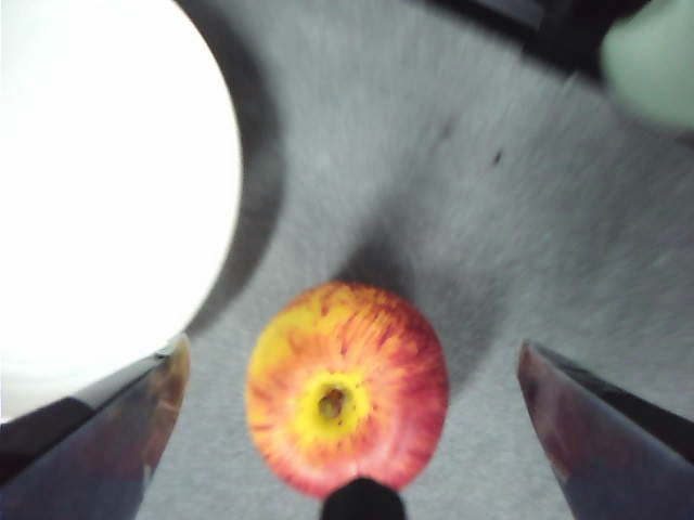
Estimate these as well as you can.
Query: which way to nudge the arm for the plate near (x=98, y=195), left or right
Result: left
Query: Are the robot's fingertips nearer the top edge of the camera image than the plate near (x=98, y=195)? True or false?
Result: False.
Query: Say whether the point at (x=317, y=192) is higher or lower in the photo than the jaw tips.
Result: Higher.
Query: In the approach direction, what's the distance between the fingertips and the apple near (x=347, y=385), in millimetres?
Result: 12
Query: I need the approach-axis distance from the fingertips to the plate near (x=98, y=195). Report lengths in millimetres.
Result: 100
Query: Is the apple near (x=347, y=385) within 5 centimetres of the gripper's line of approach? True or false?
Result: True.
